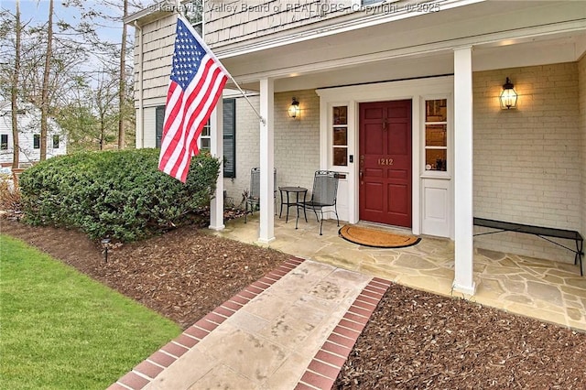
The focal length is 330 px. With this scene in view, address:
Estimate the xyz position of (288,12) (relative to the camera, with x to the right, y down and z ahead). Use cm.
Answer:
(-5, -229, 419)

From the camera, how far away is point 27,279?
12.9 feet

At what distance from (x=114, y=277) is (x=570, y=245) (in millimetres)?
5719

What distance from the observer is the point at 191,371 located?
92.6 inches

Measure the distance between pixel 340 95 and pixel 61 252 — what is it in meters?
5.13

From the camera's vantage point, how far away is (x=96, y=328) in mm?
2918

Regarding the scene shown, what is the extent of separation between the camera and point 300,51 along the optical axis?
4500 mm

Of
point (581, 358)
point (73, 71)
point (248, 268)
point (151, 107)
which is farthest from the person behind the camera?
point (73, 71)

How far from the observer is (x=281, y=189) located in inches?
257

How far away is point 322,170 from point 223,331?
13.2 feet

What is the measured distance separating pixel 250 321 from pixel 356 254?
2.02 m

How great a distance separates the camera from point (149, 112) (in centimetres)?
859

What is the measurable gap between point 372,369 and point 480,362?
31.6 inches

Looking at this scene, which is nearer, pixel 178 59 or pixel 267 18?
pixel 178 59

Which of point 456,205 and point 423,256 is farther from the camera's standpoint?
point 423,256

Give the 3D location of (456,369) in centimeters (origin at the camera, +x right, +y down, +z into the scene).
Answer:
(116, 124, 237)

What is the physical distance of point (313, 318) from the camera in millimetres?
3047

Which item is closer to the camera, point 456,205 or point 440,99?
point 456,205

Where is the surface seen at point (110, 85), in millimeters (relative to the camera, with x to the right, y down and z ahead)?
(-6466, -3873, 11820)

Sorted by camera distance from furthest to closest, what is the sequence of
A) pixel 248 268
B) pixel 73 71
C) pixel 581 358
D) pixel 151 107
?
pixel 73 71 → pixel 151 107 → pixel 248 268 → pixel 581 358

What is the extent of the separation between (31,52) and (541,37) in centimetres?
1350

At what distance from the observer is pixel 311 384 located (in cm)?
225

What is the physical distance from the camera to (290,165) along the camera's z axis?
6855 mm
